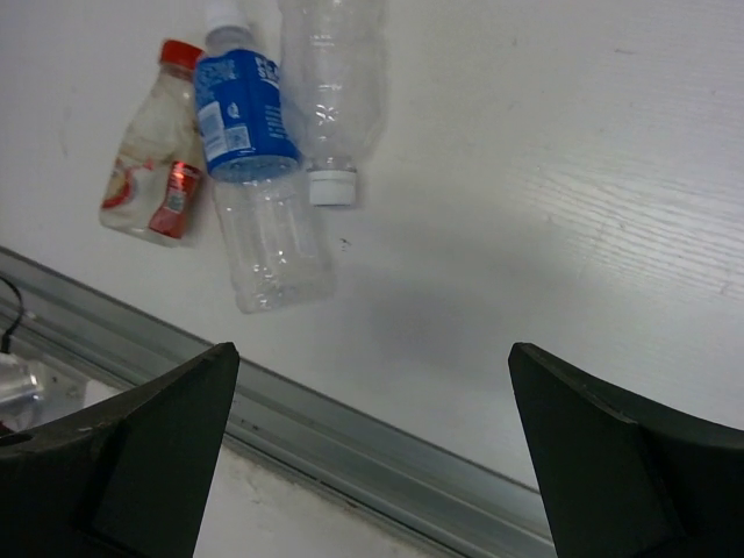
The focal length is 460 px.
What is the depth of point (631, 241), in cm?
26.4
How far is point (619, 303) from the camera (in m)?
0.270
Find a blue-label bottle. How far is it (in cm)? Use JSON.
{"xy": [250, 176], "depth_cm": 31.3}
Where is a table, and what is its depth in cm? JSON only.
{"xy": [603, 176], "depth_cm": 26.6}
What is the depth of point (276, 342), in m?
0.357
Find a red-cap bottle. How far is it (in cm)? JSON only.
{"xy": [151, 163], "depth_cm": 32.8}
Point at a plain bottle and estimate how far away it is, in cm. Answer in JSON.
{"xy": [331, 81], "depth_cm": 30.8}
